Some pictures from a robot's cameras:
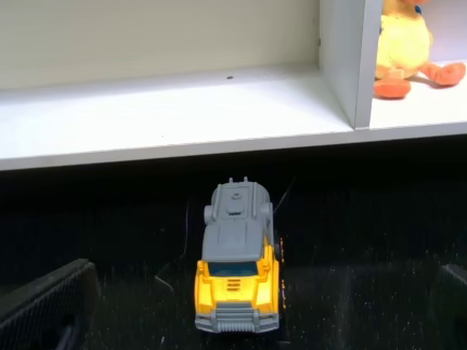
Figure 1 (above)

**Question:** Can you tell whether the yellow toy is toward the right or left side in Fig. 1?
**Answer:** right

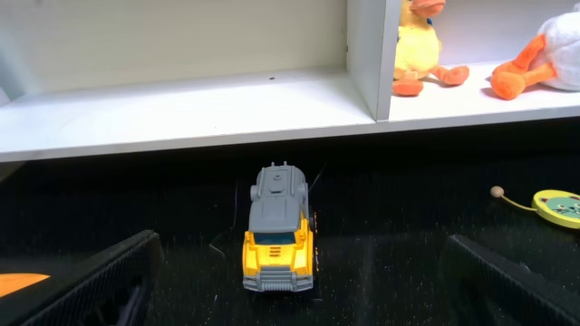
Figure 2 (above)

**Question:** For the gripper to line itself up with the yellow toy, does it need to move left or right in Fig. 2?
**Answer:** right

